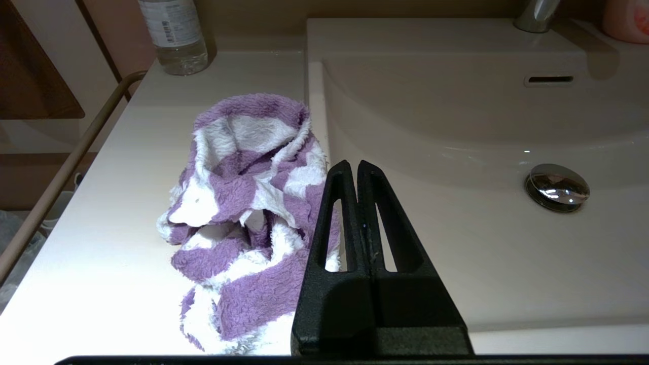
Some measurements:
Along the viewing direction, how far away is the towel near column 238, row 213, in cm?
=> around 17.3 centimeters
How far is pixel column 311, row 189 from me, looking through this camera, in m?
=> around 0.209 meters
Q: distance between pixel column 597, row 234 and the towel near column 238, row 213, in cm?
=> around 36.2 centimeters
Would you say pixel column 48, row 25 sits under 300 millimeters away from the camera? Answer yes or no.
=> no
